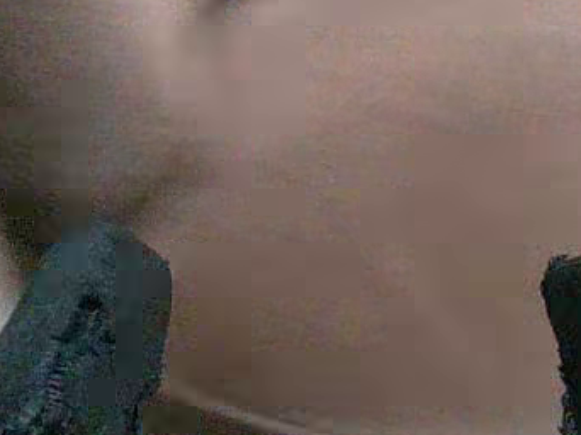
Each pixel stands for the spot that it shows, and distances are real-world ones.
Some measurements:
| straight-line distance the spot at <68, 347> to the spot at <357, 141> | 36 cm |
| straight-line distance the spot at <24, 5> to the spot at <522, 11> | 36 cm |
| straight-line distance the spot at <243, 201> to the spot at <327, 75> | 13 cm |
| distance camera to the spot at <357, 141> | 42 cm |
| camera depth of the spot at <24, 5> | 31 cm |
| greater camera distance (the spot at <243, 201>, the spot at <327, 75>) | the spot at <327, 75> |
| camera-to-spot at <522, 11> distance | 52 cm |
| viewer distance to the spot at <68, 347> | 7 cm |
